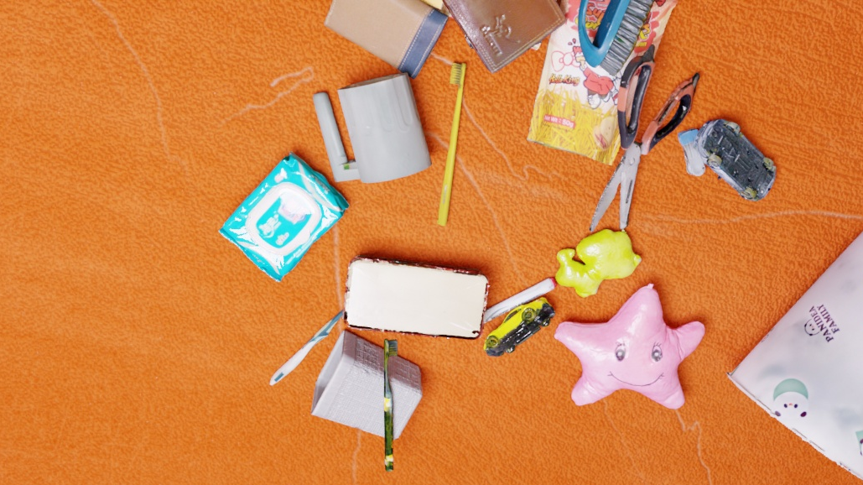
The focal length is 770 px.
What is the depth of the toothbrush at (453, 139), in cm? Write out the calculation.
Edge pixels: (458, 62), (443, 225)
Physical span across the view ≈ 19.1 cm
Apparent span = √((458 − 443)² + (225 − 62)²) = 164 px
Distance from the camera = focal length × physical span / apparent span = 770 × 19.1 / 164 = 89.7 cm
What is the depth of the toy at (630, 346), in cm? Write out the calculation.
Edge pixels: (555, 333), (705, 333)
Physical span across the view ≈ 19.3 cm
Apparent span = 705 − 555 = 150 px
Distance from the camera = focal length × physical span / apparent span = 770 × 19.3 / 150 = 99.1 cm
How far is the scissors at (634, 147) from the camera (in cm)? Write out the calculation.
Edge pixels: (642, 55), (593, 230)
Physical span across the view ≈ 20.9 cm
Apparent span = √((642 − 593)² + (230 − 55)²) = 182 px
Distance from the camera = focal length × physical span / apparent span = 770 × 20.9 / 182 = 88.4 cm
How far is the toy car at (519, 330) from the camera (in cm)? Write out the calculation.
Edge pixels: (484, 350), (549, 303)
Physical span across the view ≈ 10.2 cm
Apparent span = √((549 − 484)² + (350 − 303)²) = 80 px
Distance from the camera = focal length × physical span / apparent span = 770 × 10.2 / 80 = 98.2 cm
